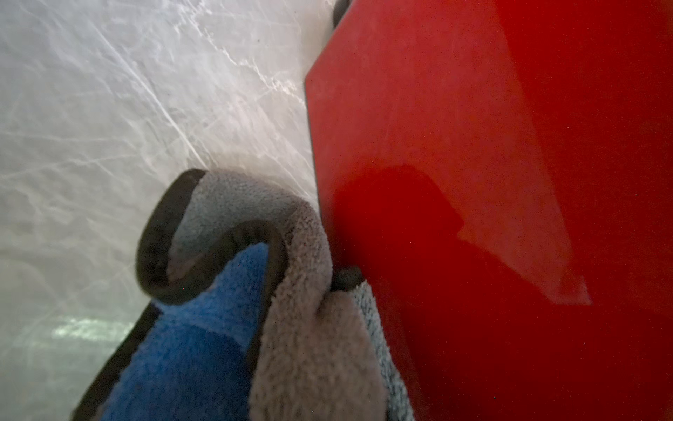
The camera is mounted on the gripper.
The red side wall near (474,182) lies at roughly 6 cm from the camera.
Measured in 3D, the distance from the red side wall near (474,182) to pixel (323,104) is 8 cm.
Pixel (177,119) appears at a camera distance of 11 cm.
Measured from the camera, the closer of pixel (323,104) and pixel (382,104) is pixel (382,104).
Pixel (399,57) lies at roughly 8 cm from the camera.
